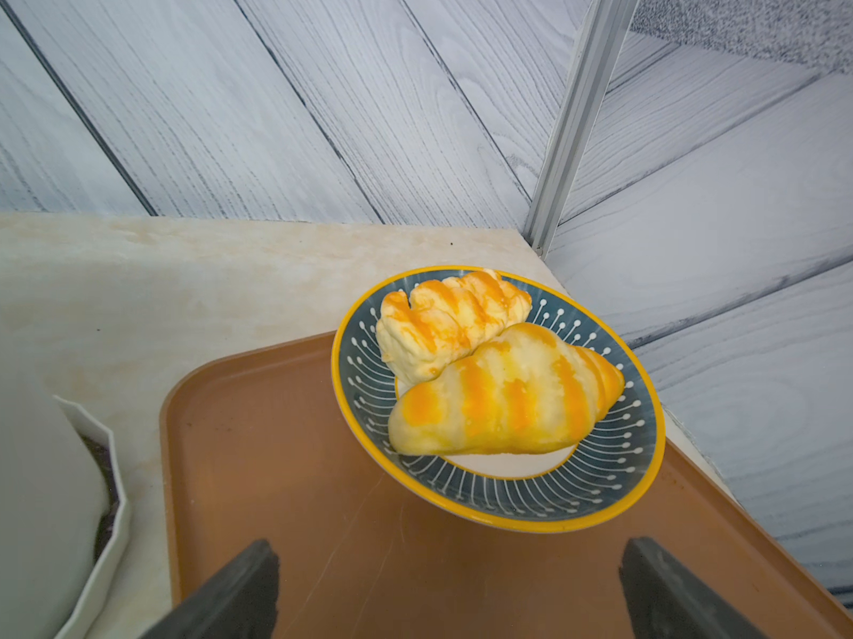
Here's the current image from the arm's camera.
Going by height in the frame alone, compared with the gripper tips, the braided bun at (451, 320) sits higher.
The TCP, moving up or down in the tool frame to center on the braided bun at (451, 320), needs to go 0.002m up.
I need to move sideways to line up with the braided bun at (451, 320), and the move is 0.003m to the left.
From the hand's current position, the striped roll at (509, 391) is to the right.
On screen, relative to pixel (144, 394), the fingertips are lower.
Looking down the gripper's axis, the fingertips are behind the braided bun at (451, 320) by 0.134m.
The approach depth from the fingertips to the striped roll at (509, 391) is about 0.088m.
